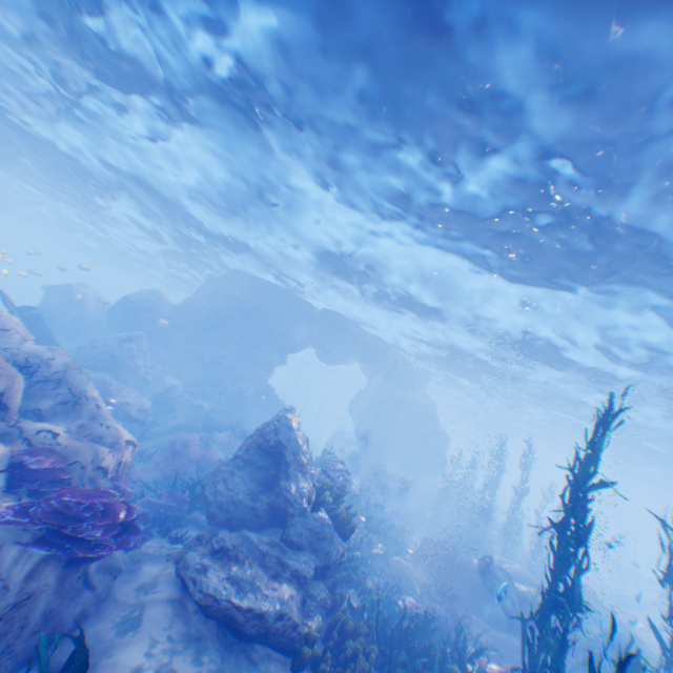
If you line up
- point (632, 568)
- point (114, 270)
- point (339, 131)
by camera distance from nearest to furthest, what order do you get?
point (339, 131), point (632, 568), point (114, 270)

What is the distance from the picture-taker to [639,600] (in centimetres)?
2647

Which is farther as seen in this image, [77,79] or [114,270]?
[114,270]

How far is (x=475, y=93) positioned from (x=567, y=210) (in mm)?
4343

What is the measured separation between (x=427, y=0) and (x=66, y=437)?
11.6 metres

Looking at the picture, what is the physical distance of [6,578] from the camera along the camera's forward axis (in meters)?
4.77

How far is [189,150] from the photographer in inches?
556

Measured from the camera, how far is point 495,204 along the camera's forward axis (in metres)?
10.3

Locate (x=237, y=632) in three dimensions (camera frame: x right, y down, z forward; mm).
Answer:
(-1723, 5134, 5836)

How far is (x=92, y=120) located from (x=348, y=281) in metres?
14.3

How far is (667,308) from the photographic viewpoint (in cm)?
1159

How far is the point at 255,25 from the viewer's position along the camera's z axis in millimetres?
8055

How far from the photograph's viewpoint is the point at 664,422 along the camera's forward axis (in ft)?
71.1

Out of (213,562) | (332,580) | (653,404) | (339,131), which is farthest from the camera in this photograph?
(653,404)

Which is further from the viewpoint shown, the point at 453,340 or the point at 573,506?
the point at 453,340

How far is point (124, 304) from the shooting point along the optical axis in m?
23.8

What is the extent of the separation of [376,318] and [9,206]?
47185mm

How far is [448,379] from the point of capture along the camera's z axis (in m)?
34.1

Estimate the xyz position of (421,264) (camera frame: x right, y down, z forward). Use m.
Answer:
(3.85, -3.28, 15.31)

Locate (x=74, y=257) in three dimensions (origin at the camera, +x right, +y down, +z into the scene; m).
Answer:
(-47.05, -14.24, 60.34)

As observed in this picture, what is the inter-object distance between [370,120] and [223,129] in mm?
5890

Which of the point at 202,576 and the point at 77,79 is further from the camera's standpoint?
the point at 77,79

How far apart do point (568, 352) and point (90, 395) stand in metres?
20.9
